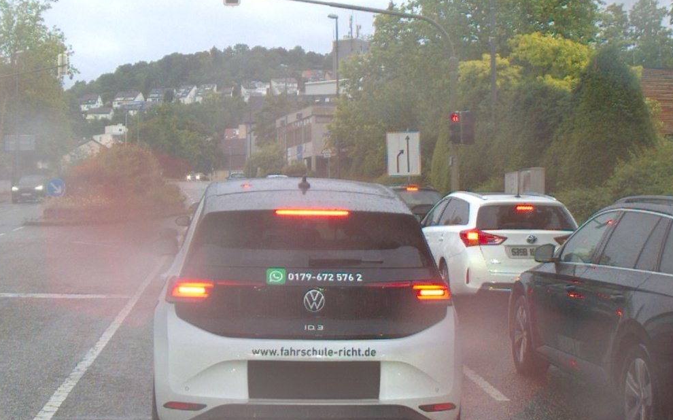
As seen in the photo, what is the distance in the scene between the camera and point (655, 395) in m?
6.47

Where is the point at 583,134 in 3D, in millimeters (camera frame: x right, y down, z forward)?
(5857, -1727, 26559)

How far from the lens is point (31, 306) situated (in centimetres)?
1349

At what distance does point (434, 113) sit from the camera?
4422 centimetres

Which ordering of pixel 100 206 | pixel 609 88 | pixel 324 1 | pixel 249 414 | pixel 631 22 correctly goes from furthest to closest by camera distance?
pixel 631 22 → pixel 100 206 → pixel 324 1 → pixel 609 88 → pixel 249 414

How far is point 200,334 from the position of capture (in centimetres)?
574

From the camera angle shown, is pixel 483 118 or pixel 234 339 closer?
pixel 234 339

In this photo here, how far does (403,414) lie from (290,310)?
2.69 ft

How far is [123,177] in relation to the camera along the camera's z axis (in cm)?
3769

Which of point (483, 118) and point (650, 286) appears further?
point (483, 118)

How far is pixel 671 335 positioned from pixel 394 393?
5.17 feet

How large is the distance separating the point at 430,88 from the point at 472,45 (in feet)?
26.3

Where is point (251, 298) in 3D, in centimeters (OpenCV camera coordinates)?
(-45, 44, 578)

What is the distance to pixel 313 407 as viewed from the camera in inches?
224

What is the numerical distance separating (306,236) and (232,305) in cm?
52

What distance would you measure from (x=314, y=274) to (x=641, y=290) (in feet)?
6.99

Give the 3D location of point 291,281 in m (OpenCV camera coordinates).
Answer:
(-0.24, 0.36, 5.79)

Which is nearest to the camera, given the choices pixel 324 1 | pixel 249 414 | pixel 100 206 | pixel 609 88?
pixel 249 414

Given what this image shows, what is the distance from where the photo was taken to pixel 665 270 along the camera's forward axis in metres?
6.70

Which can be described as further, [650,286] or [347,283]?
[650,286]

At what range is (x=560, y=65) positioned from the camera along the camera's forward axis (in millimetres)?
52488

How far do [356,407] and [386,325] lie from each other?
1.42ft

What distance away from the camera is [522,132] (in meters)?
30.1
